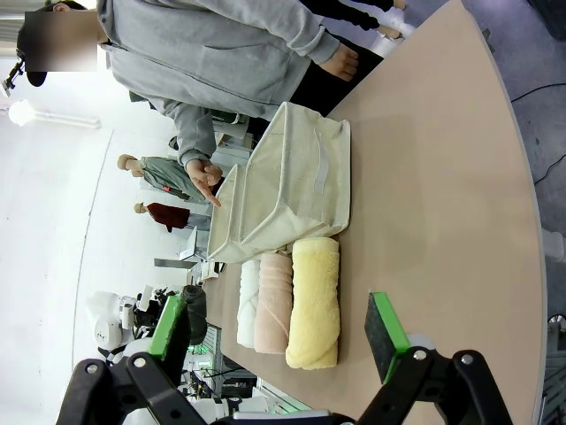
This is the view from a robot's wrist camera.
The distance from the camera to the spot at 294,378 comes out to 601mm.
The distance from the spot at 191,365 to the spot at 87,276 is 2835mm.
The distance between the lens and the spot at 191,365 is 2277mm.
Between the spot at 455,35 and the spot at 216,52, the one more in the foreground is the spot at 455,35.
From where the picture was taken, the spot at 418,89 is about 415mm away.
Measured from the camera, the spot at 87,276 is 4088mm away.
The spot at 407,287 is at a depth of 379mm.
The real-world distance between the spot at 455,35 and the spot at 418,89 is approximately 101mm.
